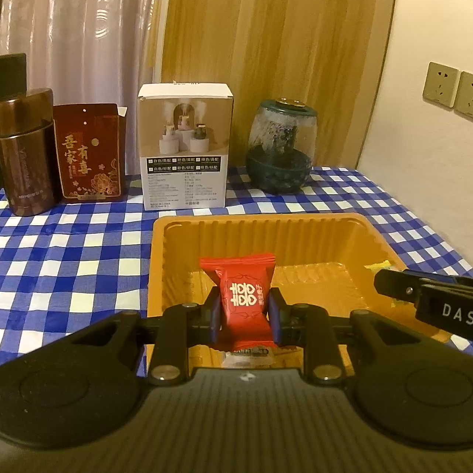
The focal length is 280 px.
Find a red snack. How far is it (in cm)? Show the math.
Pixel: (242, 280)
Endpoints: (237, 257), (243, 348)
Span in pixels = sqrt((243 - 237)^2 + (348 - 257)^2) = 91 px
True span: about 4.6 cm
Depth = focal length * true span / span in pixels = 280 * 4.6 / 91 = 14.2 cm
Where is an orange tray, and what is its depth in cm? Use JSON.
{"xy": [323, 253], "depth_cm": 35.6}
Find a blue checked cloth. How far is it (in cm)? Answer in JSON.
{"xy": [27, 273], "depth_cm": 26.1}
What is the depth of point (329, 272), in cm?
35.1
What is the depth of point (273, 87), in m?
0.515
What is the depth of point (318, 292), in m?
0.321
